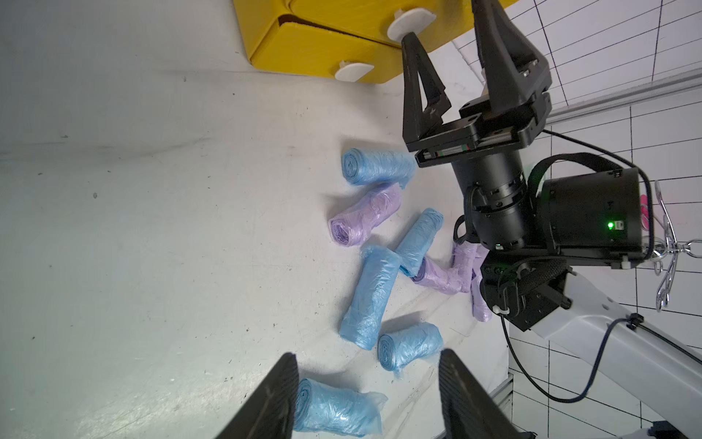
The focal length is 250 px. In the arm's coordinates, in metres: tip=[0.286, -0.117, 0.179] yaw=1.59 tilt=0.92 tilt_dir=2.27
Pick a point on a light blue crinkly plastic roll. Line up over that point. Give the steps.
Light blue crinkly plastic roll: pixel (418, 240)
Going straight down, the gripper lands at: (225, 292)
Error right in the image: about 0.242 m
Error up in the image: about 0.037 m
Image right, in the arm's axes = (cos(yaw), sin(yaw)) = (cos(1.59), sin(1.59)) = (-0.019, 1.000)
Image up, in the arm's axes = (-sin(yaw), cos(yaw)) = (-1.000, -0.019)
Move = error right * image right + error up * image up = 0.242 * (-0.019, 1.000) + 0.037 * (-1.000, -0.019) = (-0.042, 0.241) m
Target = tip + move = (0.286, -0.117) + (-0.042, 0.241) = (0.244, 0.124) m
Length of the move = sqrt((-0.042)^2 + 0.241^2) = 0.245 m
Lined up before the move (within 0.02 m)? 0.245 >= 0.02, so no
